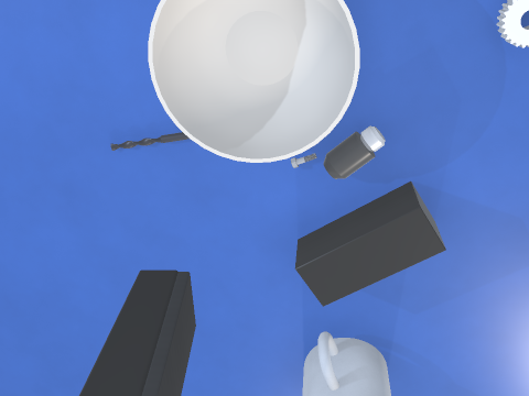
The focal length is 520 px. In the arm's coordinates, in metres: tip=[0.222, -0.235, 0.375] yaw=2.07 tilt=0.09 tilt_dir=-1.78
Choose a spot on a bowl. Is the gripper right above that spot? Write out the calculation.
Bowl: pixel (254, 73)
Where the gripper would land: (339, 48)
Offset right in the image ≈ -0.065 m
Offset up in the image ≈ -0.023 m
Image right, in the arm's axes = (cos(yaw), sin(yaw)) = (cos(2.07), sin(2.07)) = (-0.479, 0.878)
Image up, in the arm's axes = (-sin(yaw), cos(yaw)) = (-0.878, -0.479)
Move = offset right * image right + offset up * image up = -0.065 * (-0.479, 0.878) + (-0.023) * (-0.878, -0.479) = (0.051, -0.046) m
Target = tip + move = (0.222, -0.235) + (0.051, -0.046) = (0.273, -0.281) m
Length of the move = sqrt(0.051^2 + (-0.046)^2) = 0.069 m
Lined up (within 0.02 m)? 0.069 >= 0.02, so no
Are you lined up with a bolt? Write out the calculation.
Bolt: pixel (302, 160)
Where the gripper would land: (339, 48)
Offset right in the image ≈ -0.026 m
Offset up in the image ≈ -0.094 m
Image right, in the arm's axes = (cos(yaw), sin(yaw)) = (cos(2.07), sin(2.07)) = (-0.479, 0.878)
Image up, in the arm's axes = (-sin(yaw), cos(yaw)) = (-0.878, -0.479)
Move = offset right * image right + offset up * image up = -0.026 * (-0.479, 0.878) + (-0.094) * (-0.878, -0.479) = (0.095, 0.022) m
Target = tip + move = (0.222, -0.235) + (0.095, 0.022) = (0.317, -0.213) m
Length of the move = sqrt(0.095^2 + 0.022^2) = 0.098 m
Lined up (within 0.02 m)? 0.098 >= 0.02, so no
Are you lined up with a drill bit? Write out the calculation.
Drill bit: pixel (151, 141)
Where the gripper would land: (339, 48)
Offset right in the image ≈ -0.153 m
Offset up in the image ≈ -0.080 m
Image right, in the arm's axes = (cos(yaw), sin(yaw)) = (cos(2.07), sin(2.07)) = (-0.479, 0.878)
Image up, in the arm's axes = (-sin(yaw), cos(yaw)) = (-0.878, -0.479)
Move = offset right * image right + offset up * image up = -0.153 * (-0.479, 0.878) + (-0.080) * (-0.878, -0.479) = (0.144, -0.096) m
Target = tip + move = (0.222, -0.235) + (0.144, -0.096) = (0.366, -0.331) m
Length of the move = sqrt(0.144^2 + (-0.096)^2) = 0.173 m
Lined up (within 0.02 m)? 0.173 >= 0.02, so no
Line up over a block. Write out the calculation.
Block: pixel (368, 244)
Where the gripper would land: (339, 48)
Offset right in the image ≈ 0.029 m
Offset up in the image ≈ -0.148 m
Image right, in the arm's axes = (cos(yaw), sin(yaw)) = (cos(2.07), sin(2.07)) = (-0.479, 0.878)
Image up, in the arm's axes = (-sin(yaw), cos(yaw)) = (-0.878, -0.479)
Move = offset right * image right + offset up * image up = 0.029 * (-0.479, 0.878) + (-0.148) * (-0.878, -0.479) = (0.116, 0.096) m
Target = tip + move = (0.222, -0.235) + (0.116, 0.096) = (0.338, -0.139) m
Length of the move = sqrt(0.116^2 + 0.096^2) = 0.151 m
Lined up before the move (within 0.02 m)? 0.151 >= 0.02, so no
